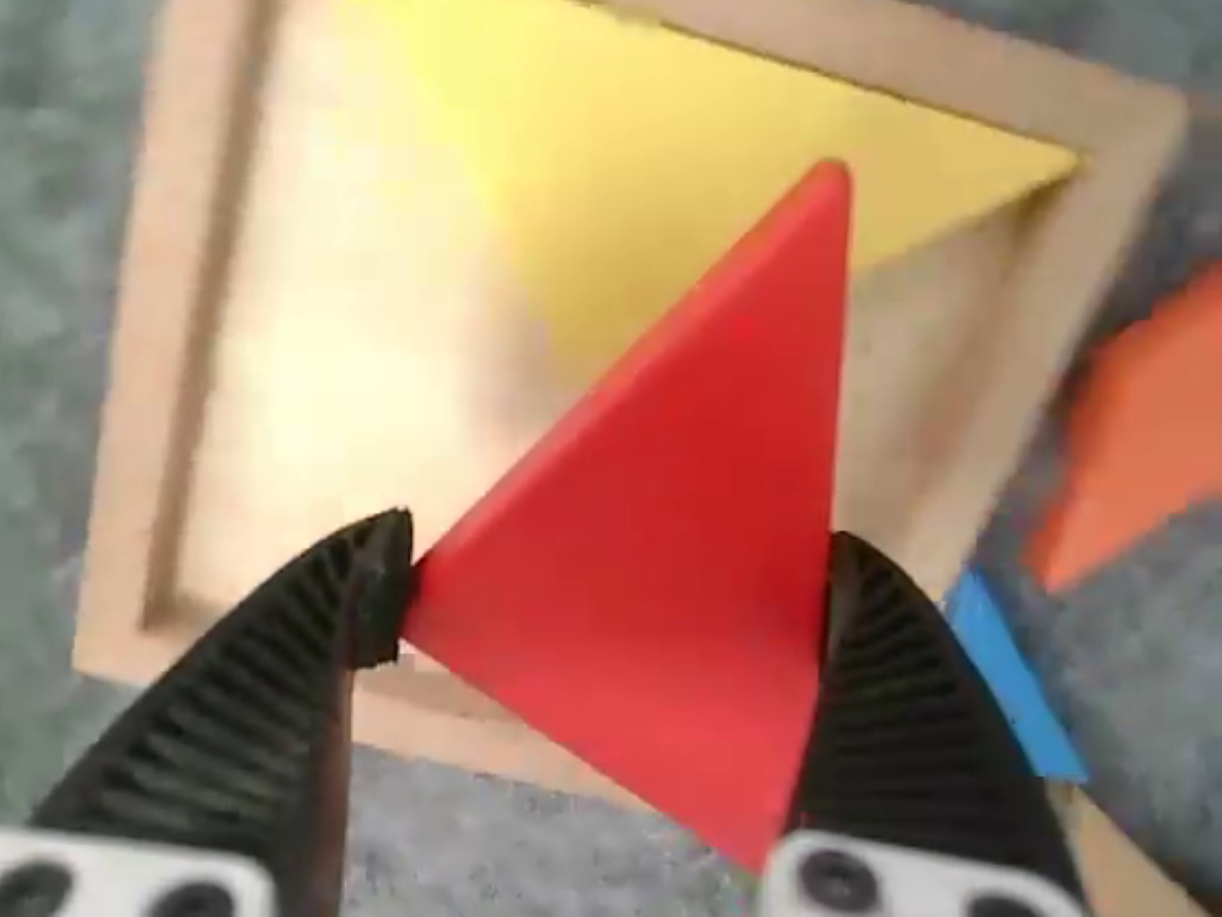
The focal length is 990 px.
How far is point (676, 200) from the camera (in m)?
0.129
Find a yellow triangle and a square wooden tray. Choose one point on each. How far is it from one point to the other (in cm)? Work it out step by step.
Yellow triangle: pixel (624, 143), depth ≈ 12.8 cm
Square wooden tray: pixel (249, 439), depth ≈ 15.0 cm
Difference across the image ≈ 6.8 cm
Depth difference = 15.0 - 12.8 = 2.2 cm
Total distance = sqrt(difference across the image^2 + depth difference^2) = sqrt(6.8^2 + 2.2^2) = 7.1 cm
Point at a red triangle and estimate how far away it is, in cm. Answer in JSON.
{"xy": [624, 593], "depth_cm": 11.8}
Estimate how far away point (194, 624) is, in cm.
15.9
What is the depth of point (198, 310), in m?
0.144
